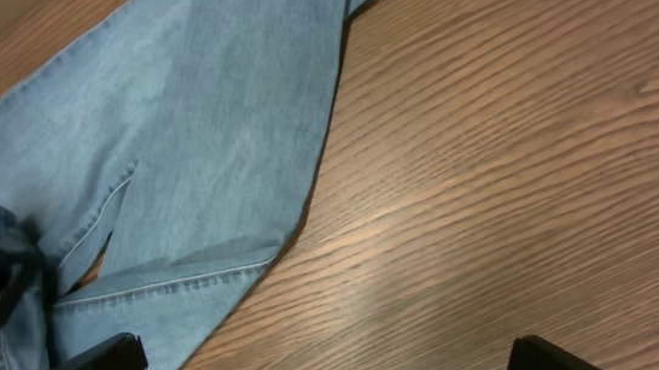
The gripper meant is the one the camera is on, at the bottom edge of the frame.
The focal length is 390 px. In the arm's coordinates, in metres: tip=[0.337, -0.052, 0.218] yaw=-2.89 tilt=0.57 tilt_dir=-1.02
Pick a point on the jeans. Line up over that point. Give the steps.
Jeans: at (145, 148)
Spot straight below the gripper: (379, 285)
Error right in the picture ≈ -0.224 m
Error up in the picture ≈ 0.126 m
Picture right, in the arm's axes = (cos(yaw), sin(yaw)) = (cos(-2.89), sin(-2.89)) = (-0.969, -0.249)
Picture up, in the arm's axes = (-sin(yaw), cos(yaw)) = (0.249, -0.969)
Move = error right · picture right + error up · picture up = -0.224 · (-0.969, -0.249) + 0.126 · (0.249, -0.969) = (0.248, -0.066) m
New position = tip + move = (0.337, -0.052) + (0.248, -0.066) = (0.585, -0.118) m
Distance to move = √(0.248² + (-0.066)²) = 0.257 m
Lined up to begin with (within 0.02 m)? 0.257 ≥ 0.02, so no
